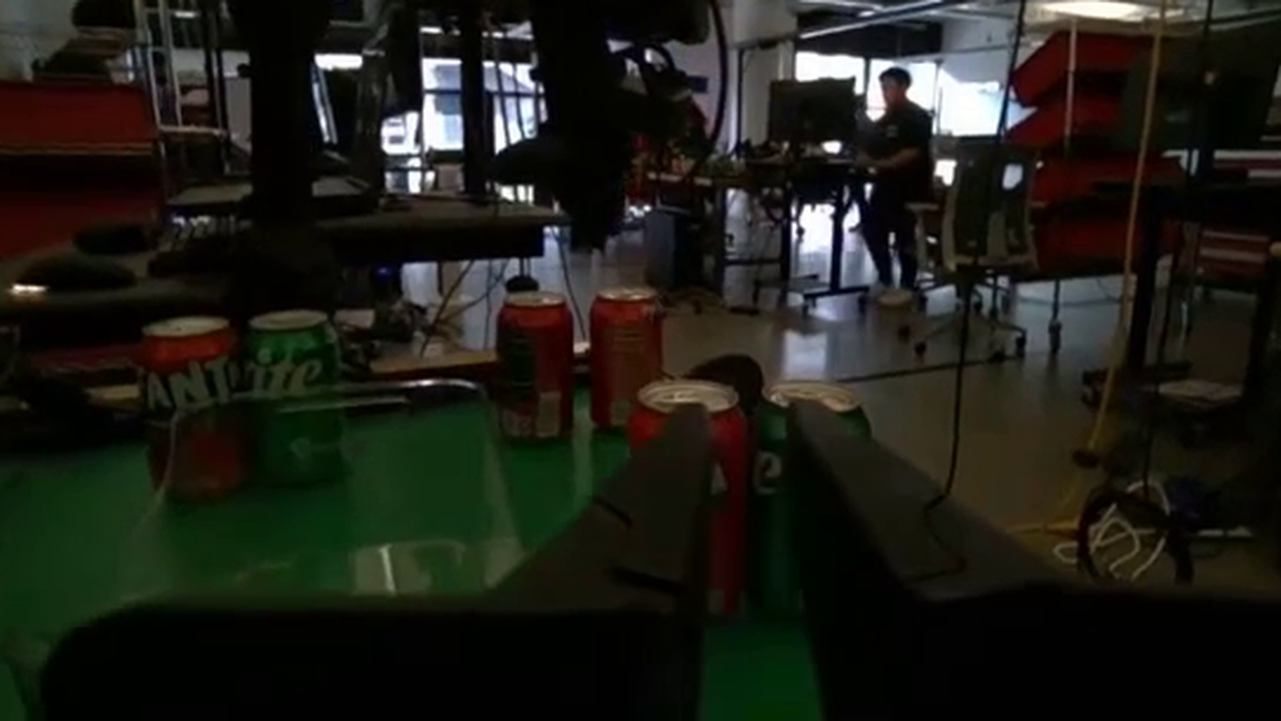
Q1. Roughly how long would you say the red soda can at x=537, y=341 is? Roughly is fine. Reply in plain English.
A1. Somewhere around 0.13 meters.

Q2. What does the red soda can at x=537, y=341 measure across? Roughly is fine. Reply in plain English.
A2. About 0.06 meters.

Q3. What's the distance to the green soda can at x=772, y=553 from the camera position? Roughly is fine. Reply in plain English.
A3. Estimated at 0.41 meters.

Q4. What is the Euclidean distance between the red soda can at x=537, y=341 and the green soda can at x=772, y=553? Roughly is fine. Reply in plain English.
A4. ~0.30 meters

